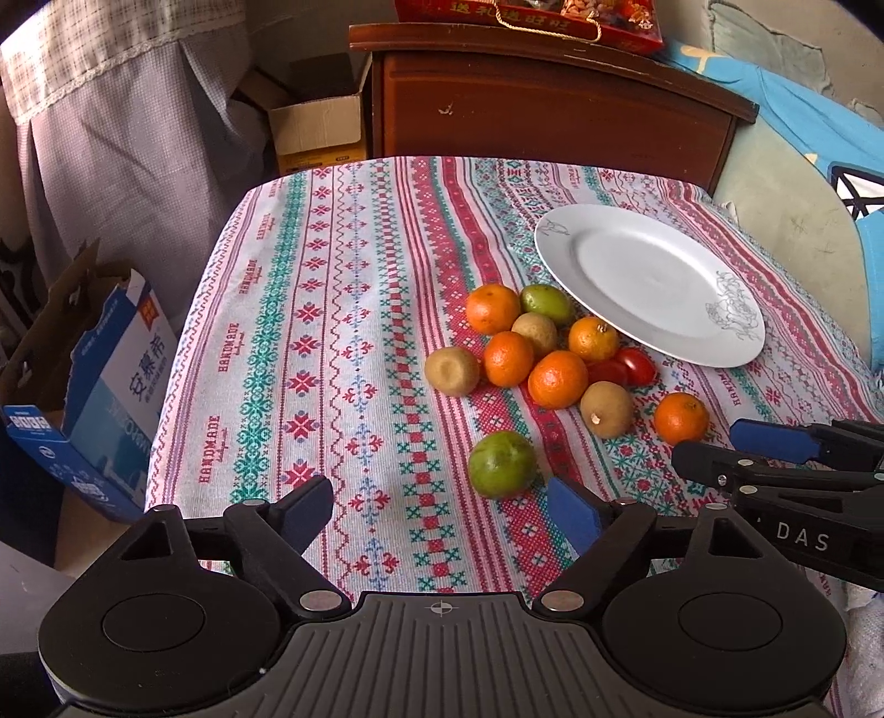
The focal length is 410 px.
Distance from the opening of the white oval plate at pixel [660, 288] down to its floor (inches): 0.5
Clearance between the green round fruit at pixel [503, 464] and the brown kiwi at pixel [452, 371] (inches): 1.6
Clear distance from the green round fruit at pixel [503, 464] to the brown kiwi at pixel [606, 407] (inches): 1.8
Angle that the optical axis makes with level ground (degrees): 48
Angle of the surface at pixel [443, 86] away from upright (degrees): 1
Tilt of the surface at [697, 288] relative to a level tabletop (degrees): 1
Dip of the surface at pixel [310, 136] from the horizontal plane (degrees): 85
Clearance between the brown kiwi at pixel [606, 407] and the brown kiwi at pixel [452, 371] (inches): 2.1
